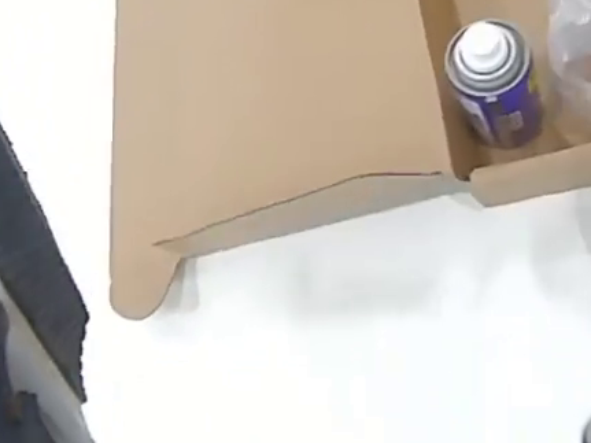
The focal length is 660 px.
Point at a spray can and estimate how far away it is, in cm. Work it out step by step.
Position in the image: (491, 76)
Opposite edges: (455, 94), (534, 75)
Size in pixels = √((534 - 455)² + (94 - 75)²) = 81 px
Physical size ≈ 4.1 cm
Depth = focal length · physical size / size in pixels = 660 · 4.1 / 81 = 33.4 cm
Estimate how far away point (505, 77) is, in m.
0.334
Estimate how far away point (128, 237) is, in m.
0.475
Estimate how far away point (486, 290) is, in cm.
39.2
